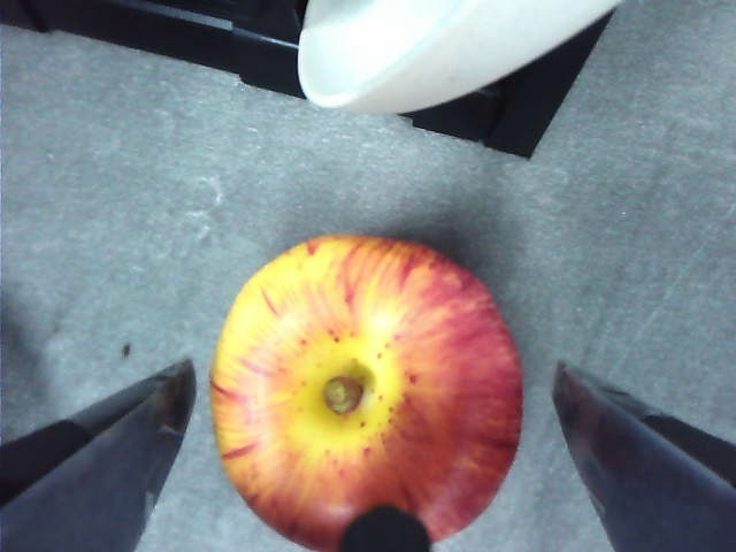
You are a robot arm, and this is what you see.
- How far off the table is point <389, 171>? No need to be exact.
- 0 millimetres
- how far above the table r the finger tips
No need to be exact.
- 30 millimetres
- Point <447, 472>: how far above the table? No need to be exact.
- 64 millimetres
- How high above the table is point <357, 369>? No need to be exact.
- 63 millimetres
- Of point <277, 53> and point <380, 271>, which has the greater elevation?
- point <380, 271>
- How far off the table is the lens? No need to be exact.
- 167 millimetres
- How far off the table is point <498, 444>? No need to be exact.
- 64 millimetres
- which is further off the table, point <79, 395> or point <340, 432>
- point <340, 432>
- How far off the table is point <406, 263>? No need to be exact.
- 64 millimetres
